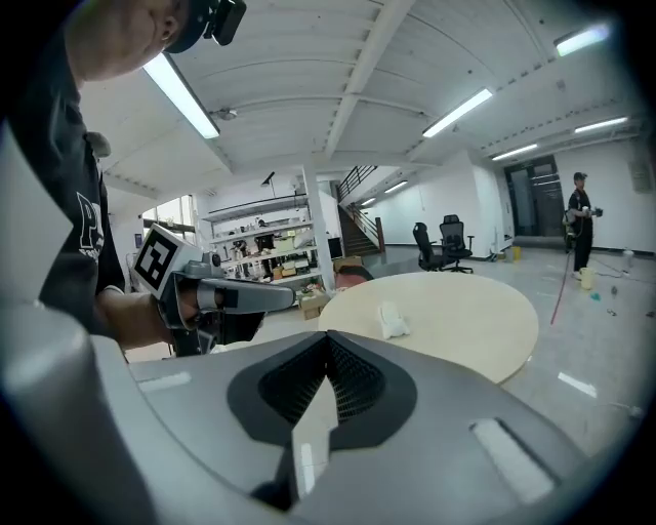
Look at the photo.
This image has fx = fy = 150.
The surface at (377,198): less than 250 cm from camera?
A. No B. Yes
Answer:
A
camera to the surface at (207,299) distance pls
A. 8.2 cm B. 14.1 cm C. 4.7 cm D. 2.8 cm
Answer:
B
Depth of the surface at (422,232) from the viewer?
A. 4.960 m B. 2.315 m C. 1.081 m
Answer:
B
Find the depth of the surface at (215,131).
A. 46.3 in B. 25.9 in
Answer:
A
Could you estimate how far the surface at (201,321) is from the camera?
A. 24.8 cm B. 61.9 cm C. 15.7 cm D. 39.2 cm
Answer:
C
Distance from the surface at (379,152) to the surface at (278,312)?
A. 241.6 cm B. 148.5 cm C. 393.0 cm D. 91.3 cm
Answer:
C
